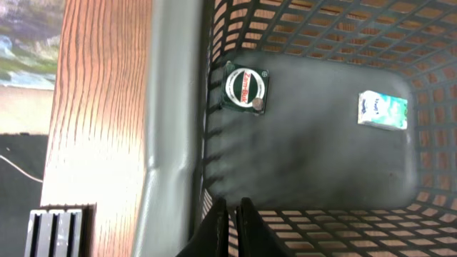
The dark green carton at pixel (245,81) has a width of 63 mm.
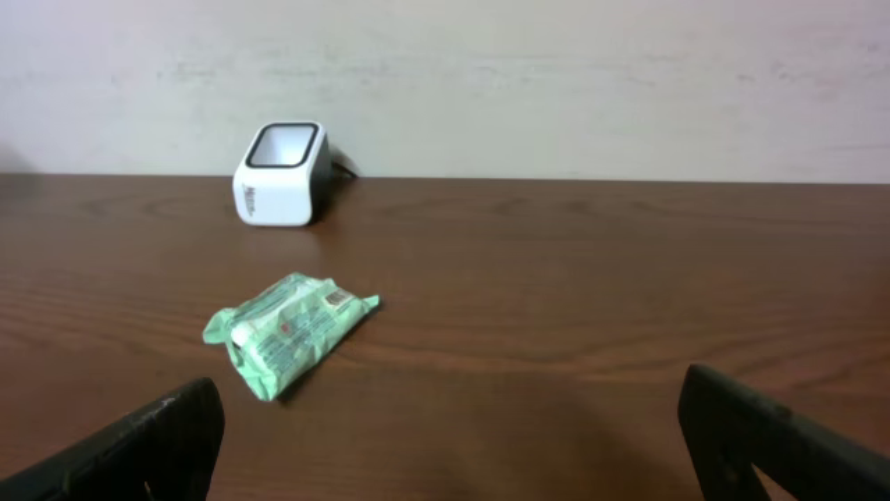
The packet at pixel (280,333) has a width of 64 mm.
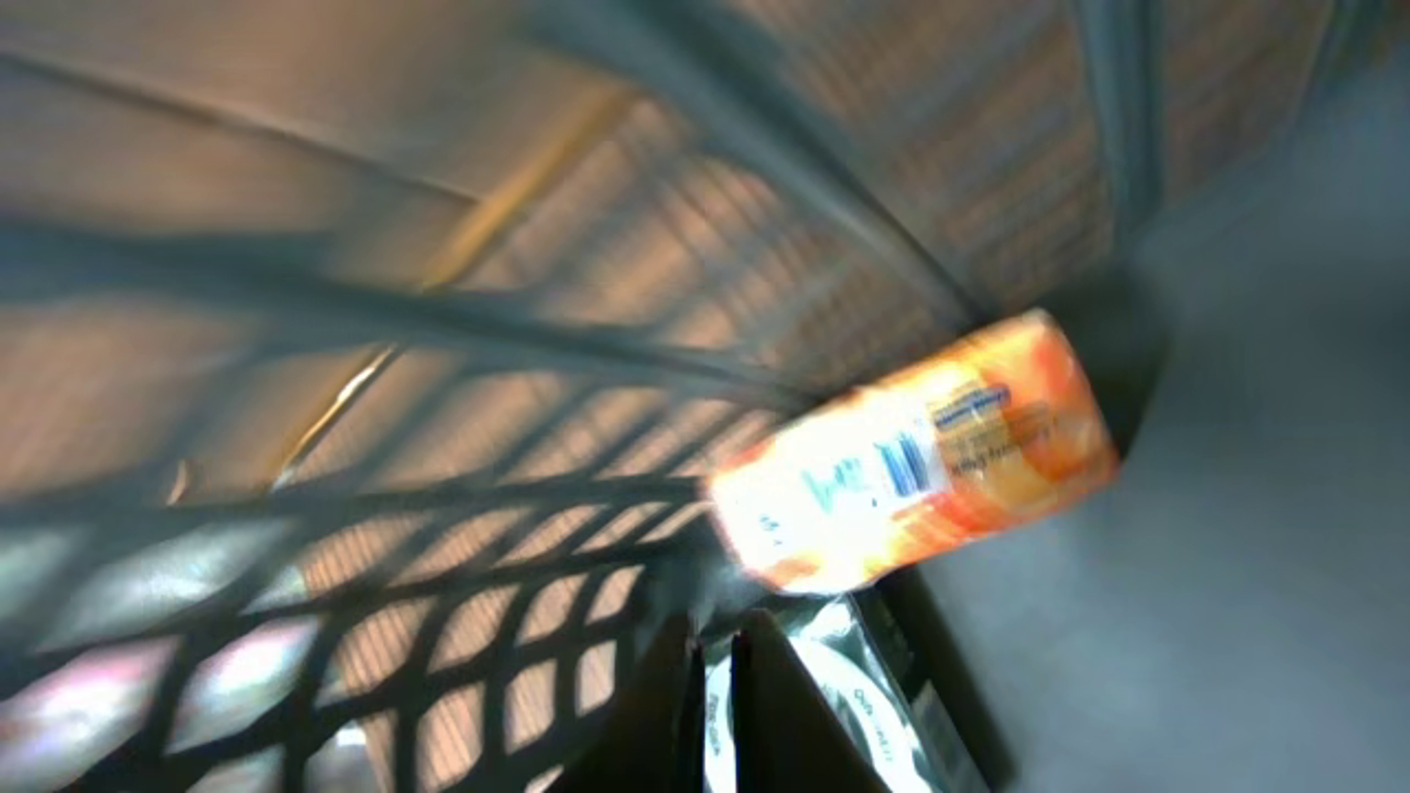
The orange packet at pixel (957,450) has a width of 35 mm.
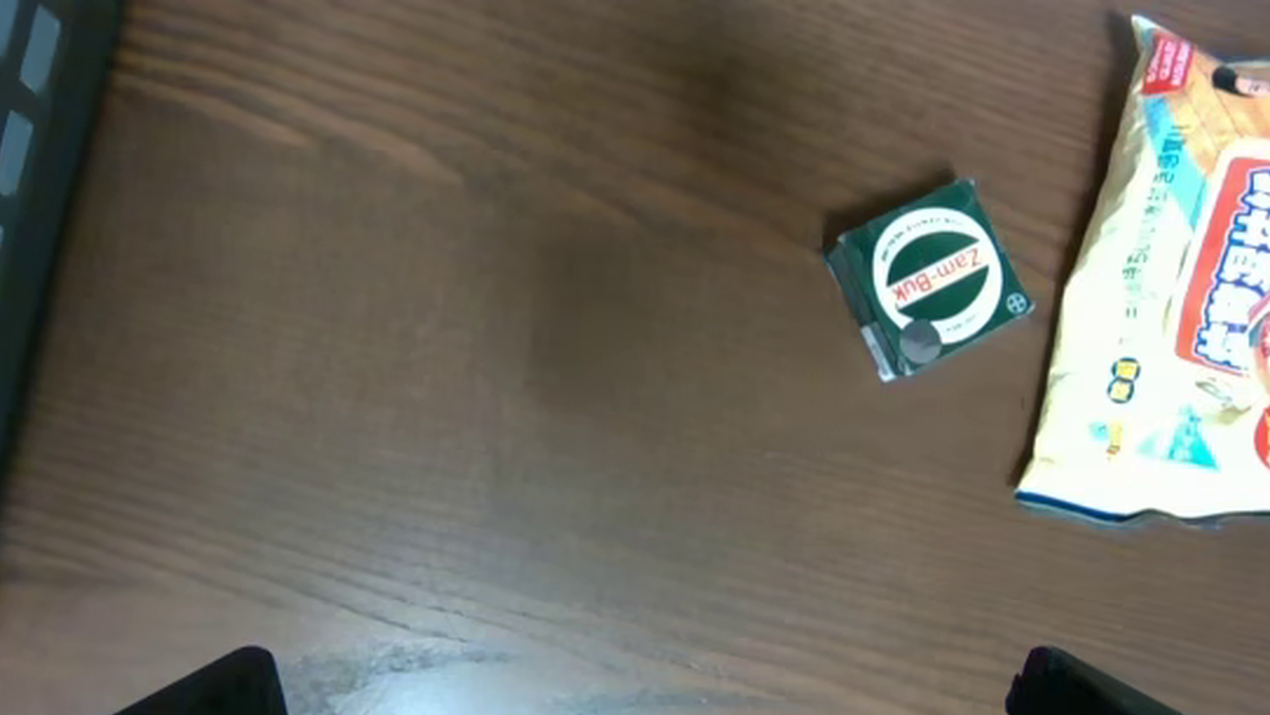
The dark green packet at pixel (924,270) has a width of 63 mm.
